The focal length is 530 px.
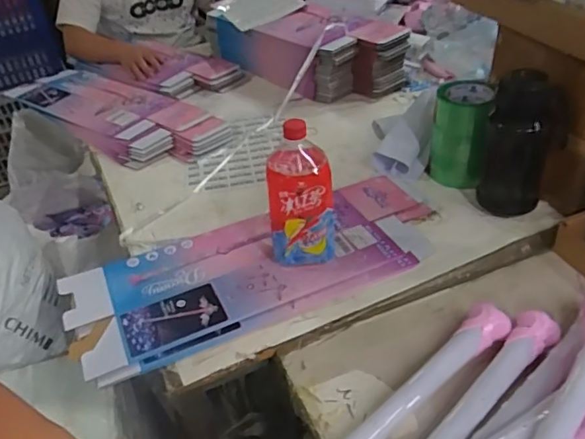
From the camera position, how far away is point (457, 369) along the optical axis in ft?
2.068

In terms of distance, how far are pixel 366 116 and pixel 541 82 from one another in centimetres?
49.9

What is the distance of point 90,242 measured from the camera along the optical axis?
1.122 meters

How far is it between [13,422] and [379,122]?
997 millimetres

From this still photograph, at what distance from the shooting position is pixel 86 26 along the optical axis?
1.677 m

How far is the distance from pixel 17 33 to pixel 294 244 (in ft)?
7.266

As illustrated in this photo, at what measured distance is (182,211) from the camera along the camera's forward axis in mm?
963

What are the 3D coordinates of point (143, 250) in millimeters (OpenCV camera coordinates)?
(-243, 50, 856)

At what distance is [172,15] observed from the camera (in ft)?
6.078

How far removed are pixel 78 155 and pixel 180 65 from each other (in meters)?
0.444

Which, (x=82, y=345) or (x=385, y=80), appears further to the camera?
(x=385, y=80)

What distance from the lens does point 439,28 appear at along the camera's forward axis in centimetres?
144.2

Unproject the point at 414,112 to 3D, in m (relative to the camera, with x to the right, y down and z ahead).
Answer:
(0.254, -0.224, 1.099)

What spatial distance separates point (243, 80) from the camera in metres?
1.490

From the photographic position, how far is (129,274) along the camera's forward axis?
2.651ft

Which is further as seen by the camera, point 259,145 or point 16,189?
point 16,189

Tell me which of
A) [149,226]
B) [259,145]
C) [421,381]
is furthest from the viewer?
[259,145]

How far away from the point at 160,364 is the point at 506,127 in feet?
2.029

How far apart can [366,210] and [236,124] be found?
48.6 centimetres

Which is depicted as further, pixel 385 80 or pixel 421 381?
pixel 385 80

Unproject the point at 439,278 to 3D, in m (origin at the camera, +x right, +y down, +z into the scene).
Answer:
(0.215, 0.087, 0.772)

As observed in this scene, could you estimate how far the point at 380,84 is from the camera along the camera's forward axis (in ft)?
4.158

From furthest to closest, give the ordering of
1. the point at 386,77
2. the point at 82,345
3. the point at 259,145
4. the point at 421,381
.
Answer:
the point at 386,77 → the point at 259,145 → the point at 82,345 → the point at 421,381
